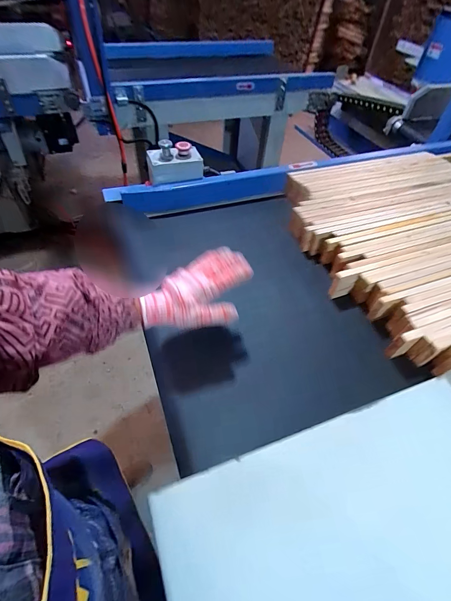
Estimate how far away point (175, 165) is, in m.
0.73
